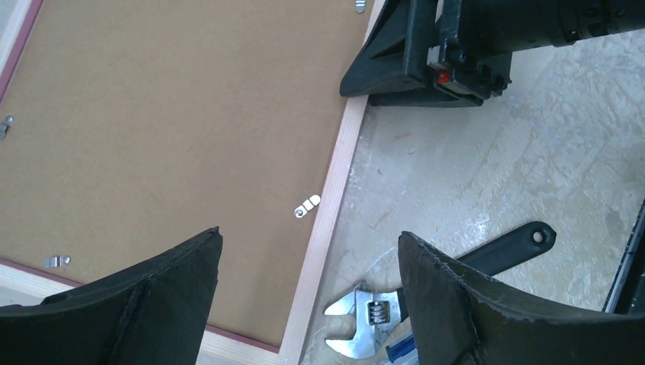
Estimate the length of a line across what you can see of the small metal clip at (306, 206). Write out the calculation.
Physical span ≈ 2.4 cm
Edge pixels: (295, 215), (319, 197)
Apparent span = sqrt((319 - 295)^2 + (215 - 197)^2) = 30 px
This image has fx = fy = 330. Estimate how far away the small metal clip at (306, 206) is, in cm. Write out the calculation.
Distance from the camera = focal length * physical span / apparent span = 330 * 2.4 / 30 = 26.4 cm
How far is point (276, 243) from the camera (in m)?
0.263
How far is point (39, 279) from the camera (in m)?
0.267
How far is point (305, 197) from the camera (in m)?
0.265
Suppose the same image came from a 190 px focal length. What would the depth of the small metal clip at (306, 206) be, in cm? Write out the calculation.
Distance from the camera = focal length * physical span / apparent span = 190 * 2.4 / 30 = 15.2 cm
